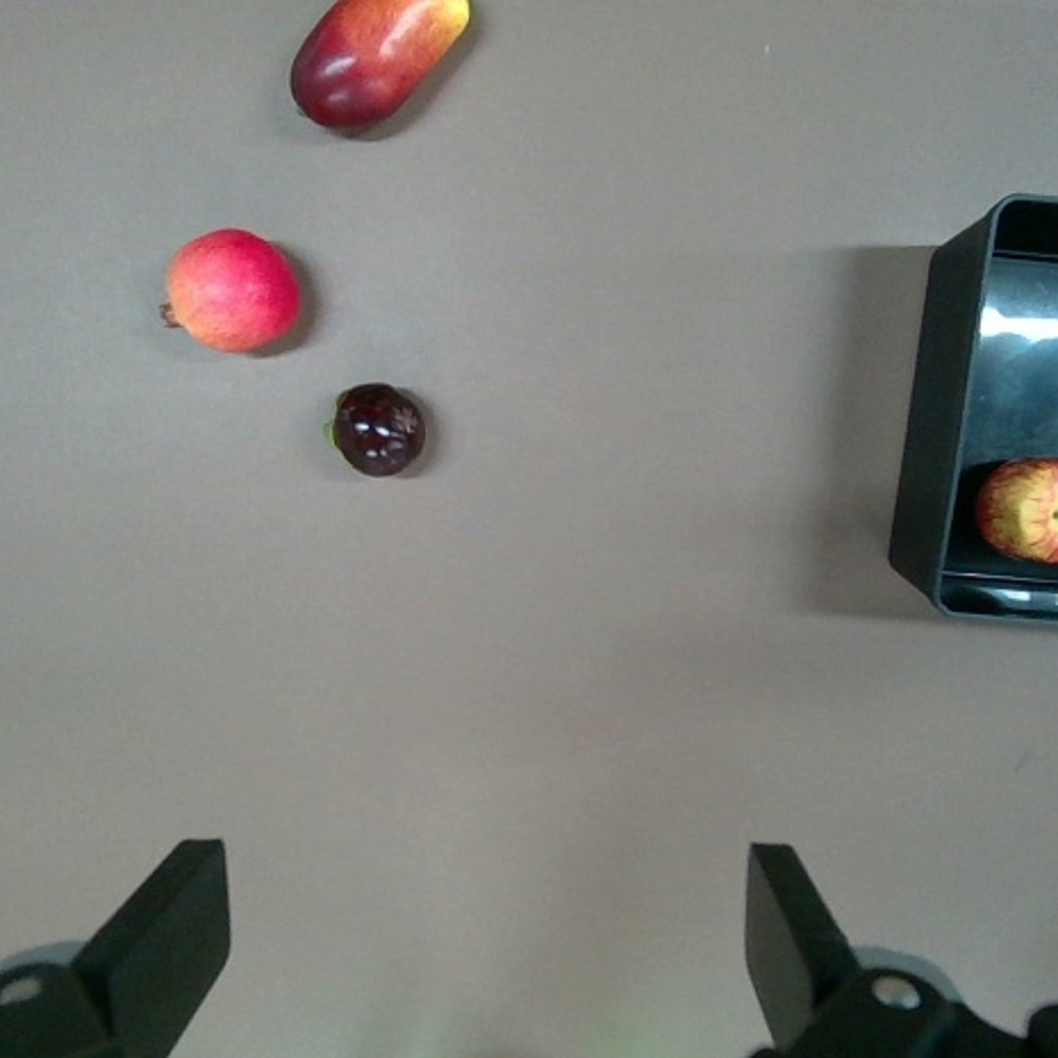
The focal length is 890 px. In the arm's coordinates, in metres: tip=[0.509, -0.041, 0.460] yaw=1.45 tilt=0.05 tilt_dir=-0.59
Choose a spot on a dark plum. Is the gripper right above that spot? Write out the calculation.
Dark plum: pixel (378, 428)
Going straight down, the gripper lands at: (542, 557)
Offset right in the picture ≈ -0.102 m
Offset up in the picture ≈ 0.091 m
Picture right, in the arm's axes = (cos(yaw), sin(yaw)) = (cos(1.45), sin(1.45)) = (0.121, 0.993)
Picture up, in the arm's axes = (-sin(yaw), cos(yaw)) = (-0.993, 0.121)
Move = offset right * picture right + offset up * picture up = -0.102 * (0.121, 0.993) + 0.091 * (-0.993, 0.121) = (-0.103, -0.090) m
New position = tip + move = (0.509, -0.041) + (-0.103, -0.090) = (0.406, -0.131) m
Distance to move = sqrt((-0.103)^2 + (-0.090)^2) = 0.137 m
Lined up (within 0.02 m)? 0.137 >= 0.02, so no
